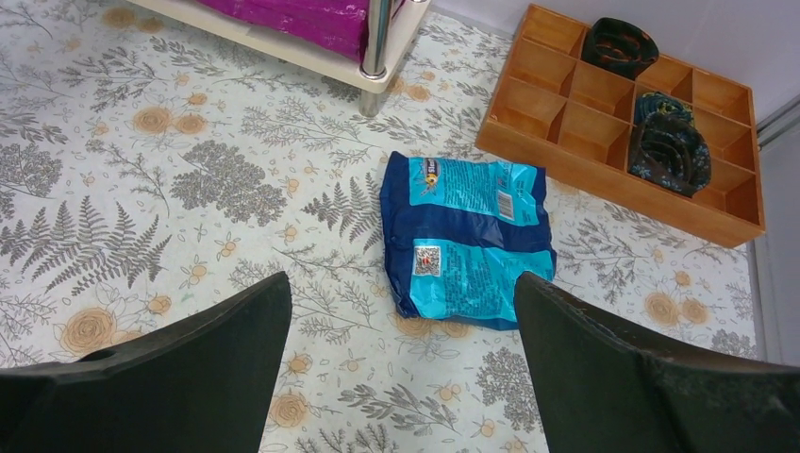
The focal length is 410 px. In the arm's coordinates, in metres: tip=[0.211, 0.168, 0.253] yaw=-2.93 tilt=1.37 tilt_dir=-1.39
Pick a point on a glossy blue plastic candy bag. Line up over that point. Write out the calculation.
Glossy blue plastic candy bag: pixel (462, 208)
Going straight down, the gripper lands at: (365, 381)
Gap right in the picture ≈ 0.089 m
Gap up in the picture ≈ 0.162 m
Picture right, in the arm's axes = (cos(yaw), sin(yaw)) = (cos(-2.93), sin(-2.93)) = (-0.978, -0.210)
Picture up, in the arm's axes = (-sin(yaw), cos(yaw)) = (0.210, -0.978)
Move = gap right * picture right + gap up * picture up = 0.089 * (-0.978, -0.210) + 0.162 * (0.210, -0.978) = (-0.053, -0.177) m
Target = tip + move = (0.211, 0.168) + (-0.053, -0.177) = (0.158, -0.009) m
Length of the move = sqrt((-0.053)^2 + (-0.177)^2) = 0.185 m
Lined up before moving (within 0.02 m)? 0.185 >= 0.02, so no
